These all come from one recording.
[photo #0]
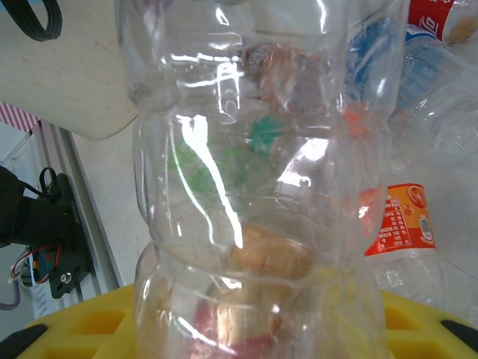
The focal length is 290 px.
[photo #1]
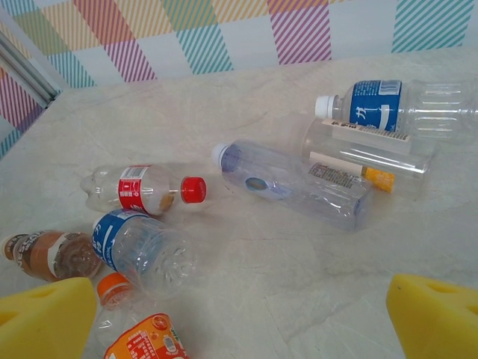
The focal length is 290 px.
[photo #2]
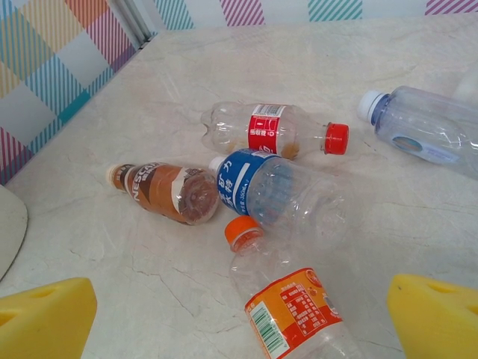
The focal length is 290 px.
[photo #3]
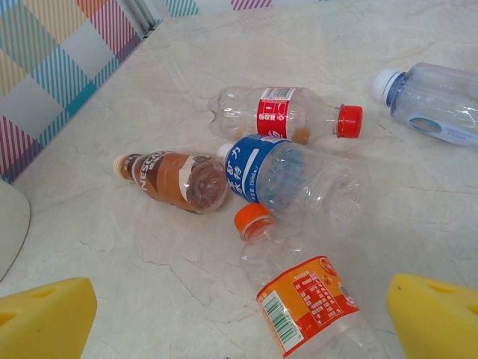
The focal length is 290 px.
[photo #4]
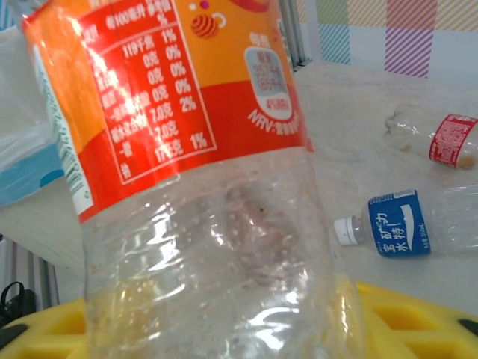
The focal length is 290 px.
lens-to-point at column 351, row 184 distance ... 40.4 cm
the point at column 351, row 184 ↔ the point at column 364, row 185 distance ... 1.7 cm
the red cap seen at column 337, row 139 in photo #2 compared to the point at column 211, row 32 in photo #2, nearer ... the red cap seen at column 337, row 139 in photo #2
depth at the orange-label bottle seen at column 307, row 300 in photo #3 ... 17.9 cm
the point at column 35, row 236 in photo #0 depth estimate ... 37.7 cm
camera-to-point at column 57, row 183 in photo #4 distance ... 25.7 cm
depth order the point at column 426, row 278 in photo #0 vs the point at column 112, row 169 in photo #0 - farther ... the point at column 112, row 169 in photo #0
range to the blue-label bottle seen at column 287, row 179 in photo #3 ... 22.7 cm
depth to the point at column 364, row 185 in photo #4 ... 39.6 cm
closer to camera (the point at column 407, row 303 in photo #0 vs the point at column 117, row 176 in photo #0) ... the point at column 407, row 303 in photo #0
